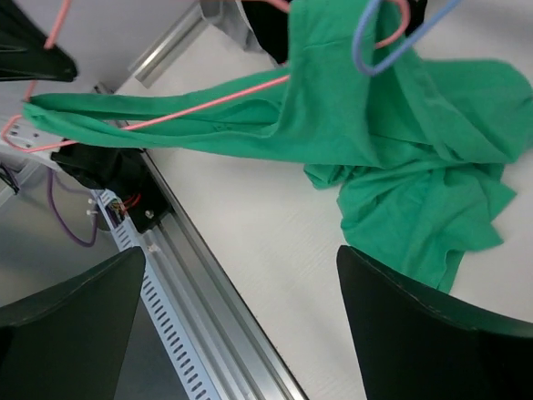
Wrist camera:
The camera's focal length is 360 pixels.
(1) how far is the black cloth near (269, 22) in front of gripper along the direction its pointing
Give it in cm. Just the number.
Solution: 36.1
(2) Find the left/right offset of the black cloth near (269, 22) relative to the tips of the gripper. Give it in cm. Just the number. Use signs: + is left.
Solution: -3.3
